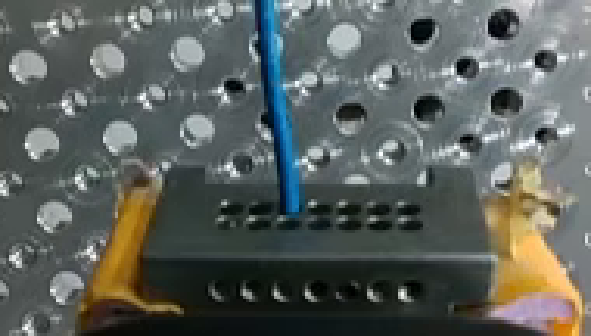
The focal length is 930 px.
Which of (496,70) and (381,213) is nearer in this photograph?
(381,213)

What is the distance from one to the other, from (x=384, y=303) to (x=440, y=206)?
15 mm

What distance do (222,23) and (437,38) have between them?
0.057m

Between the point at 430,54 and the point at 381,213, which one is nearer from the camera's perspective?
the point at 381,213

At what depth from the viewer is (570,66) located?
0.840 ft

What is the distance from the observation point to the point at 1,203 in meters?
0.253

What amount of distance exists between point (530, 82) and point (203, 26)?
9.0 centimetres

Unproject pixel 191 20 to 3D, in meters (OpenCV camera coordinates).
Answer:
(-0.027, -0.038, 0.240)

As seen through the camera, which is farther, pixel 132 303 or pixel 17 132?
pixel 17 132

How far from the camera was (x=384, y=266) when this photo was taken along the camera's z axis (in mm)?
109

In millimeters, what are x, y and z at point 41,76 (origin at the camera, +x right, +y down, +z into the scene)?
(-65, -24, 243)

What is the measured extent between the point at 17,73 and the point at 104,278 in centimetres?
14.4

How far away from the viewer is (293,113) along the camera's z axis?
249 mm

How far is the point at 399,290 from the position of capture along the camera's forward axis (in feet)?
0.364

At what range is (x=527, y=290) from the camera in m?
0.111

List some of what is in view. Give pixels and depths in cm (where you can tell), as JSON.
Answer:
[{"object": "dark grey connector", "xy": [312, 234], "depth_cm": 11.3}, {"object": "blue cable", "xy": [269, 17]}]

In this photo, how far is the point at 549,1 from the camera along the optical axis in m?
0.250

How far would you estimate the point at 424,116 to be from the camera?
0.837 ft
